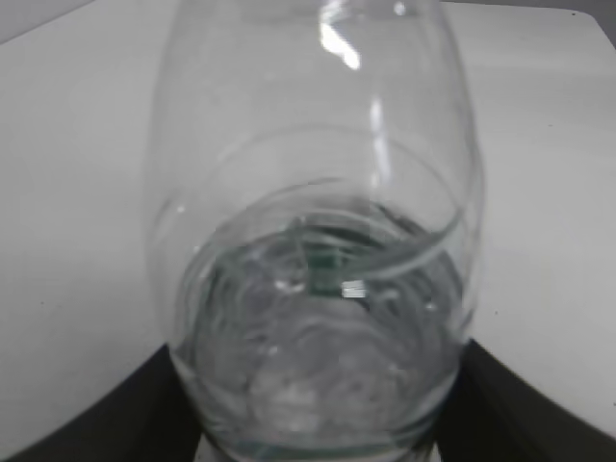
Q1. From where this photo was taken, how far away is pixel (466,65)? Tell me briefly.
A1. Depth: 421 mm.

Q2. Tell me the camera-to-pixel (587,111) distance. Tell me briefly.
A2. Roughly 353 mm from the viewpoint.

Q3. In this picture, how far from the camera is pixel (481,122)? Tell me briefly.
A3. It's 341 mm away.

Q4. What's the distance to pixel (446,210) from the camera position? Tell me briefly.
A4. Approximately 263 mm.

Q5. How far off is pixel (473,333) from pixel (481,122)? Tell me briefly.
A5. Estimated: 191 mm.

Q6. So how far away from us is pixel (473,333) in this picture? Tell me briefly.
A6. The camera is 200 mm from pixel (473,333).

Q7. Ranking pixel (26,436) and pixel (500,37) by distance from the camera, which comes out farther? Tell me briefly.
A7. Pixel (500,37) is the farther one.

